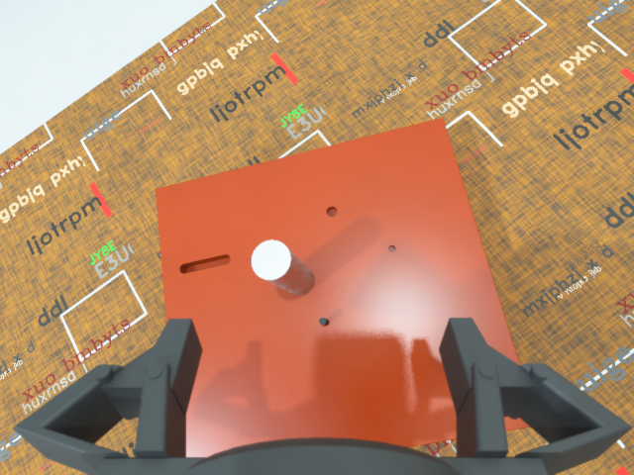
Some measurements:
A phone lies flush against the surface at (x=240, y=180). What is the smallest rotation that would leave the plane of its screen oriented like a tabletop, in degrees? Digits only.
0
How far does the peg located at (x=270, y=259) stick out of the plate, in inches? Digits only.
3
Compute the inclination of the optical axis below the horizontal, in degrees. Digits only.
73
